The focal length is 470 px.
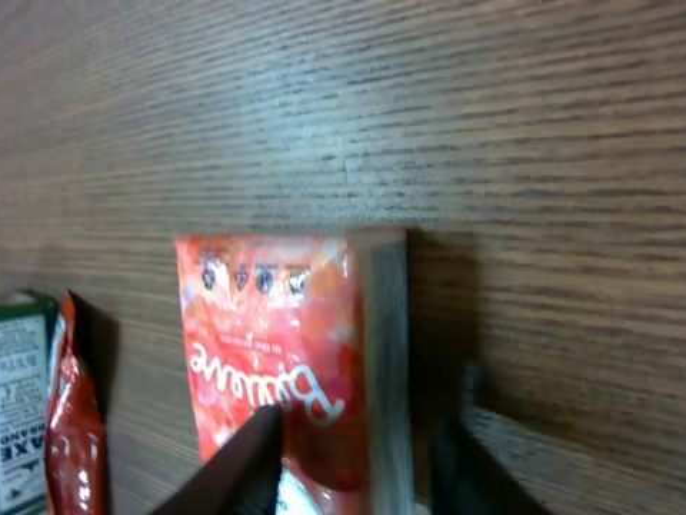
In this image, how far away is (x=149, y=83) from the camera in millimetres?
148

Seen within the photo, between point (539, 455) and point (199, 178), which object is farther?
point (199, 178)

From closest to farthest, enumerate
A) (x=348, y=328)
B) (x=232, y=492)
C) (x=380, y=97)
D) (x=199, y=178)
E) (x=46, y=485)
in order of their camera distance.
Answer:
(x=232, y=492) → (x=348, y=328) → (x=380, y=97) → (x=199, y=178) → (x=46, y=485)

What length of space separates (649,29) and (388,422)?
0.086m

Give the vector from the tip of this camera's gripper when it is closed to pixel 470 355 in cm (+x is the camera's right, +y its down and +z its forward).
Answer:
(2.6, -1.3, 0.7)

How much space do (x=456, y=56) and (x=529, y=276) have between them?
0.155 ft

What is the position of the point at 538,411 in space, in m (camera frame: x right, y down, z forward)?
(0.041, 0.032, 0.096)

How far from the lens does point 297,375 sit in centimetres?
8.9

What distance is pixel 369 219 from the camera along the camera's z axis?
11.1cm

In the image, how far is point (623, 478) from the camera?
0.089 m

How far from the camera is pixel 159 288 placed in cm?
16.1

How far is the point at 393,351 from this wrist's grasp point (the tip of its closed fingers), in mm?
17

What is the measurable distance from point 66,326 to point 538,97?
186 mm

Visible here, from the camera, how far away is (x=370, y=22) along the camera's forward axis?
0.339 ft

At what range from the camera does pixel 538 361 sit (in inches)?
3.71

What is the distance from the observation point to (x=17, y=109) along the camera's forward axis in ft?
0.646

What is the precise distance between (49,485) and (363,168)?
20.3 cm

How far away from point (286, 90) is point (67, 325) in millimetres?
136

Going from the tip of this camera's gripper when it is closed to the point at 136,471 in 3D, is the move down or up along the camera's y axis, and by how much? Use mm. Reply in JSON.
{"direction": "down", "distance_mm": 53}

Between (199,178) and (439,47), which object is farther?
(199,178)

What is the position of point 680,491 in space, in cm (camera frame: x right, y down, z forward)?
(6.3, 4.3, 8.4)

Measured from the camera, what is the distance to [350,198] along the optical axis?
0.113 metres

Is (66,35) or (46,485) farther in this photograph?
(46,485)

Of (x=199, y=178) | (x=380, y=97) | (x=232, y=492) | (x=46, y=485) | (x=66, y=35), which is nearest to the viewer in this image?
(x=232, y=492)

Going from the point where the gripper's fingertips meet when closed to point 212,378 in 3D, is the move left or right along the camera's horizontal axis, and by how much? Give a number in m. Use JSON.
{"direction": "left", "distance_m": 0.031}

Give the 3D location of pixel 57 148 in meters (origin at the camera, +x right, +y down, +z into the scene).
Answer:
(-0.112, -0.043, 0.184)

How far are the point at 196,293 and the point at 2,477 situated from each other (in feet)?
0.555
